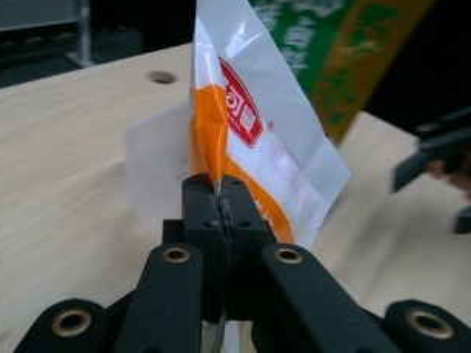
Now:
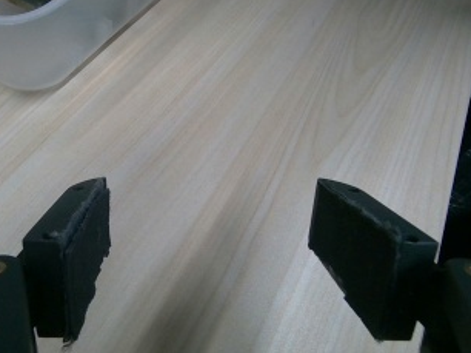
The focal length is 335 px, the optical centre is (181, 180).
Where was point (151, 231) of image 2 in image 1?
out of view
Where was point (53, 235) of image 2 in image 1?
on the gripper
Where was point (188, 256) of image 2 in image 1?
out of view
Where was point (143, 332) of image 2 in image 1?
out of view
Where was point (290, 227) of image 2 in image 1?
out of view
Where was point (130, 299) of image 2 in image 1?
out of view
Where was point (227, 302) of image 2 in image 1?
out of view
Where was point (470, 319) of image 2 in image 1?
on the gripper
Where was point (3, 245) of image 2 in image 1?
out of view
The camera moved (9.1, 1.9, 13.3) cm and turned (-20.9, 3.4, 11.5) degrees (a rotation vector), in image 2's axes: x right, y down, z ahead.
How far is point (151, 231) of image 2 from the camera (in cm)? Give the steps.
Match in image 1: out of view, so can't triangulate
Depth by eye ≈ 14.8 cm
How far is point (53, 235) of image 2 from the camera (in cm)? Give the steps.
Match in image 1: it moves with the camera, so can't triangulate
Depth by eye ≈ 6.7 cm
